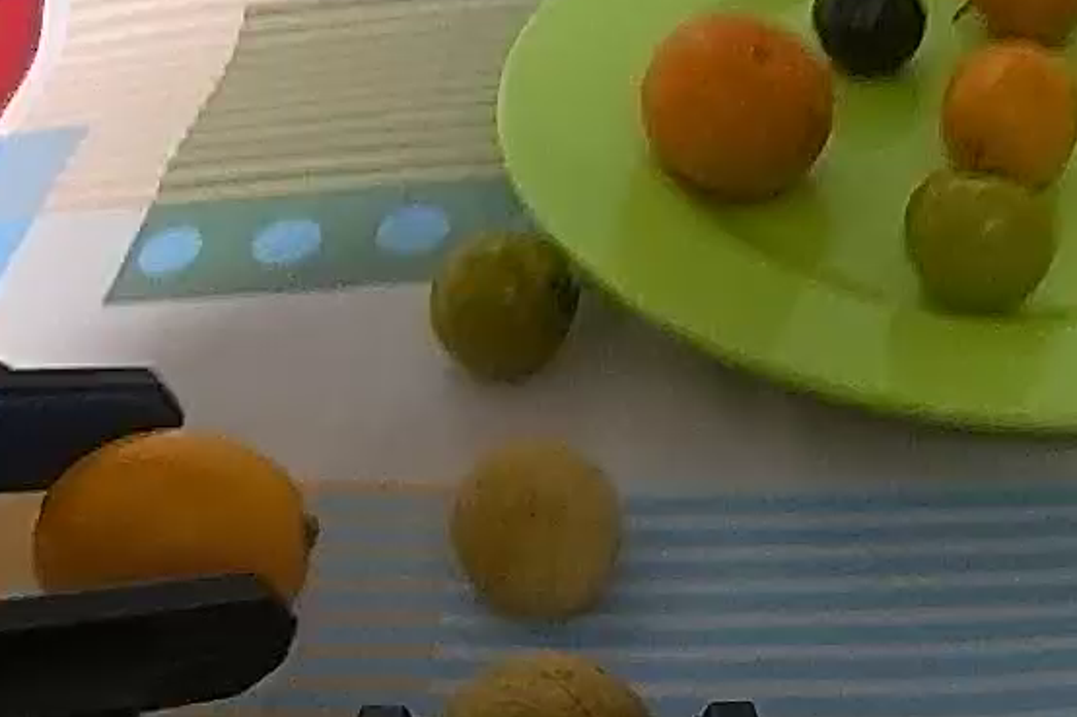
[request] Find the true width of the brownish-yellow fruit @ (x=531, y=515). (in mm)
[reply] Something like 27 mm.
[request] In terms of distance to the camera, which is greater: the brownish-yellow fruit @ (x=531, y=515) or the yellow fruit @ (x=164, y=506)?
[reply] The more distant is the brownish-yellow fruit.
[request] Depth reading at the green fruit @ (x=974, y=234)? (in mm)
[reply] Around 210 mm.
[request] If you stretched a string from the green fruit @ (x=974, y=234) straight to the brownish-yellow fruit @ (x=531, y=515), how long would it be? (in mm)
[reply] Somewhere around 98 mm.
